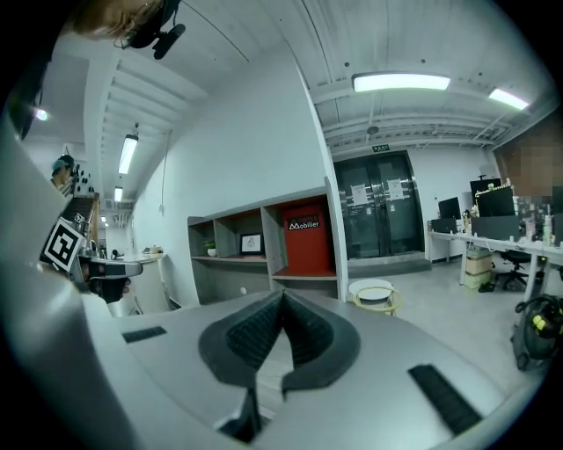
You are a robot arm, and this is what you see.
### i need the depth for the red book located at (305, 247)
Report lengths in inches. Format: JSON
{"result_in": 20.8}

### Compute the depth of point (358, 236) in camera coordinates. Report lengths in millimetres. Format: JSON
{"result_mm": 3064}

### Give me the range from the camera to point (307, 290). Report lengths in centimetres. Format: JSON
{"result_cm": 57.8}

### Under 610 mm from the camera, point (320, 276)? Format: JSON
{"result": true}

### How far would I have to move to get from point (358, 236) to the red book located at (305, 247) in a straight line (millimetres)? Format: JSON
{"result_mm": 3105}

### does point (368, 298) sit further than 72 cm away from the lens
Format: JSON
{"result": true}

